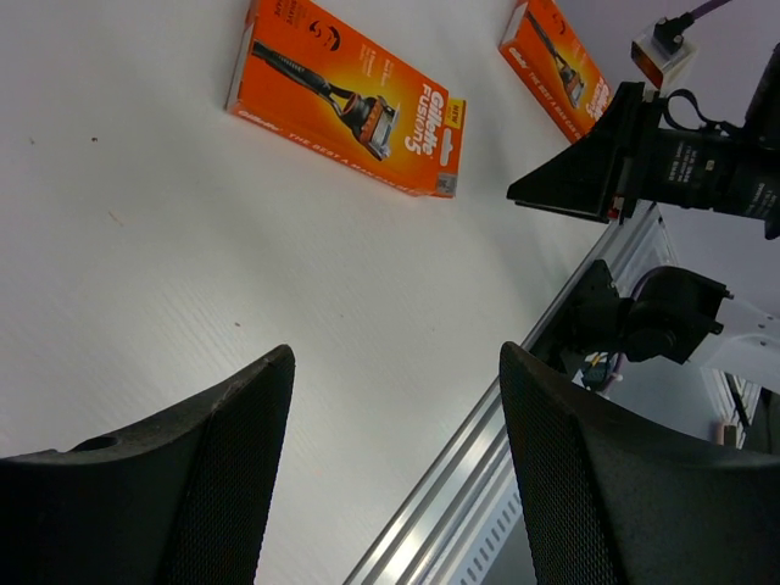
end effector lateral offset to the orange pack at pixel (312, 79) - 59 mm to the left
range to the orange pack at pixel (312, 79) - 342 mm
